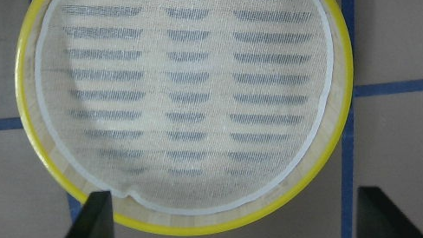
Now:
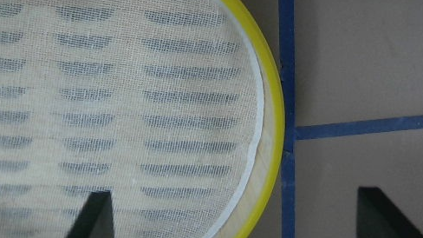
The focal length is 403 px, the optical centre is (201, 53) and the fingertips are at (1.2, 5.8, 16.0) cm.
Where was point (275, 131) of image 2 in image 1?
[345, 82]
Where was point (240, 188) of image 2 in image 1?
[312, 132]
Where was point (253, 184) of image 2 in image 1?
[325, 128]
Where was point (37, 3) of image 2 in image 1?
out of view
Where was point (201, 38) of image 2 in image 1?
[281, 9]
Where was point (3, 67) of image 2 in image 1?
[125, 35]
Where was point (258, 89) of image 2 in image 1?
[328, 49]
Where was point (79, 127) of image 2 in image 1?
[182, 83]
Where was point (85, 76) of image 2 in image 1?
[188, 41]
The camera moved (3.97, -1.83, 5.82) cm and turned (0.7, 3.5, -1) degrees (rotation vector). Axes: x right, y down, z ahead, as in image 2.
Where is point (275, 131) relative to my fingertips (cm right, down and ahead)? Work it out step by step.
In image 1: (345, 82)
Lens distortion: small
With the camera's turn undone = (345, 82) rotated by (-0.7, -3.5, 1) degrees = (317, 89)
Shift in x = 317 - 275 = 42 px
Pixels from centre = 317 - 201 = 116 px
Depth = (focal length × move right - pixels from centre × move ahead) / shift = (403 × 3.97 - 116 × 5.82) / 42 = (1599.91 - 675.12) / 42 = 924.79 / 42 = 22.0 cm
Right of the camera = (x - centre x) × depth / focal length = (275 - 201) × 22.0 / 403 = 4.0 cm
Down from the camera = (y - centre y) × depth / focal length = (131 - 53) × 22.0 / 403 = 4.3 cm
Offset = (right, down, depth) - fingertips = (4.0, 4.3, 22.0) - (1.2, 5.8, 16.0) = (2.8, -1.5, 6.0) cm
Would the fingertips close on that exact spot? no
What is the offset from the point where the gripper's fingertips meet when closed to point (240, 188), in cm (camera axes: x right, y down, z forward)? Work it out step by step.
In image 1: (312, 132)
Lens distortion: small
With the camera's turn undone = (312, 132) rotated by (-0.7, -3.5, 1) degrees = (285, 138)
Shift in y = 138 - 188 = -50 px
Pixels from centre = 138 - 53 = 85 px
Depth = (focal length × move down - pixels from centre × move ahead) / shift = (403 × (-1.83) - 85 × 5.82) / (-50) = (-737.49 - 494.7) / (-50) = -1232.19 / (-50) = 24.6 cm
Right of the camera = (x - centre x) × depth / focal length = (240 - 201) × 24.6 / 403 = 2.4 cm
Down from the camera = (y - centre y) × depth / focal length = (188 - 53) × 24.6 / 403 = 8.2 cm
Offset = (right, down, depth) - fingertips = (2.4, 8.2, 24.6) - (1.2, 5.8, 16.0) = (1.2, 2.4, 8.6) cm
Would the fingertips close on that exact spot? no
